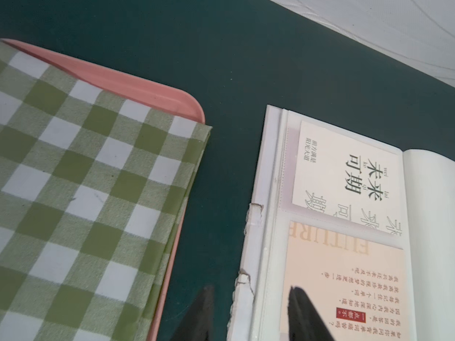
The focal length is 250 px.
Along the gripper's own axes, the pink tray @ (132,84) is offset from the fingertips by 12.6 cm to the left, 4.3 cm up and 20.3 cm forward.
